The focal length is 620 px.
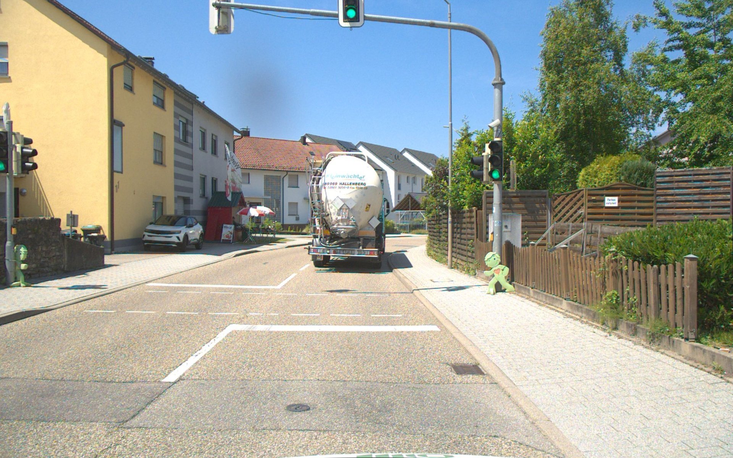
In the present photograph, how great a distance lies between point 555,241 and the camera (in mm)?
16721

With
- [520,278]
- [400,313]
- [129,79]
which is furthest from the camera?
[129,79]

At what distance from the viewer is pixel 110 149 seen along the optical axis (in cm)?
2409

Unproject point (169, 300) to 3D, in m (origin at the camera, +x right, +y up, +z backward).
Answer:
(-4.05, -1.43, -12.27)

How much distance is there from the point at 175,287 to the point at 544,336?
9.68m

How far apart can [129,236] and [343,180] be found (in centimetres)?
1125

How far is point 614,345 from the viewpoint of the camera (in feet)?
23.7

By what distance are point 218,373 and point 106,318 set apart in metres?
4.47

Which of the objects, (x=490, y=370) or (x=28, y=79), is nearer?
(x=490, y=370)

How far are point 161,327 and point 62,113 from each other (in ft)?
57.9

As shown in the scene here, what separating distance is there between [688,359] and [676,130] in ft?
67.0

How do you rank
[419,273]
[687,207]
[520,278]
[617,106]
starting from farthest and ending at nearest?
[617,106] > [419,273] > [687,207] > [520,278]

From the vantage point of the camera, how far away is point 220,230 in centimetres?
3767

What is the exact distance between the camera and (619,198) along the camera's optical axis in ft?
54.9

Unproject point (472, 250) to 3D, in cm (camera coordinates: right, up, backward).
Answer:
(286, -70, -1764)

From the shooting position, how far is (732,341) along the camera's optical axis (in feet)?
21.0

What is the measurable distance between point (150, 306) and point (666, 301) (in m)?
8.67

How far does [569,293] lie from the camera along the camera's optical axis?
9901mm

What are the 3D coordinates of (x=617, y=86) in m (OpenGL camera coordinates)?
(9.21, 4.99, -23.16)

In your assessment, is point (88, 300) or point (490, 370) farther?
point (88, 300)

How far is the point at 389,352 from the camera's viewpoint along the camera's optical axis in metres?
7.64

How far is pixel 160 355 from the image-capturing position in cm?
728
